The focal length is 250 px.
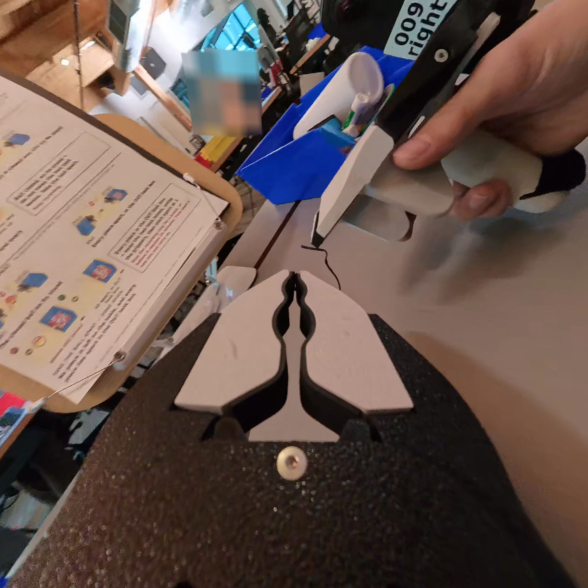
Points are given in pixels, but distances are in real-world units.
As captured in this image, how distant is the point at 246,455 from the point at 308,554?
0.060ft

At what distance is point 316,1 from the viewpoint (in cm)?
307.0

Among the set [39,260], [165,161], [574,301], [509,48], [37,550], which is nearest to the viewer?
[37,550]

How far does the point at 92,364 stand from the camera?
256mm

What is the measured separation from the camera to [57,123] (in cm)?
31.4

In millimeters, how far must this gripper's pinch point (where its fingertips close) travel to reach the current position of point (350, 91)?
364

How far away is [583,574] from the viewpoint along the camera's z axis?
8.9 cm

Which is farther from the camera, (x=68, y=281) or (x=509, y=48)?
(x=68, y=281)

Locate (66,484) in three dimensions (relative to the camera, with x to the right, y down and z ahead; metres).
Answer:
(-1.271, 1.069, 1.381)

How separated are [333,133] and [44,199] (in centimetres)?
37.8

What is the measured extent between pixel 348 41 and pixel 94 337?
351 millimetres

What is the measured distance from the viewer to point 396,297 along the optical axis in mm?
207

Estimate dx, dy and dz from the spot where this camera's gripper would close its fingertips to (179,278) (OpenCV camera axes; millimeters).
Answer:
(-135, -8, 150)

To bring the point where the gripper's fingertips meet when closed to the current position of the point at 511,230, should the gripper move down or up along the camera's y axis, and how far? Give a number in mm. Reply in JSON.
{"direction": "up", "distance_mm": 35}

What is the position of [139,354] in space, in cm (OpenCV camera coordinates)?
(-17.6, 7.0, 28.2)

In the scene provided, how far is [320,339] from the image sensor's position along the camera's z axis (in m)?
0.08

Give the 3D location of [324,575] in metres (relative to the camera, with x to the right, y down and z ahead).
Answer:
(0.004, 0.042, 0.037)

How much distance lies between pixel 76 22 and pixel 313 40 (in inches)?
132.70

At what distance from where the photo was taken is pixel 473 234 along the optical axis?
0.637 feet

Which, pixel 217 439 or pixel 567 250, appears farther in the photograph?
pixel 567 250

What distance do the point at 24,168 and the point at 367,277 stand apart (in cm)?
41.6

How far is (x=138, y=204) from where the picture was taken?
31.6 cm

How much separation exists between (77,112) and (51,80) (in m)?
6.63

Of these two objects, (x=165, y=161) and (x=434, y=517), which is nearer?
(x=434, y=517)

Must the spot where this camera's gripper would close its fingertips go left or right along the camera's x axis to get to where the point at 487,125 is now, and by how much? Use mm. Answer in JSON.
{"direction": "right", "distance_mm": 112}

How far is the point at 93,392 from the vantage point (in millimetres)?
261

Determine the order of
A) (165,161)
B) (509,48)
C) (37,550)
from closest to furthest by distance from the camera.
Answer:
(37,550) → (509,48) → (165,161)
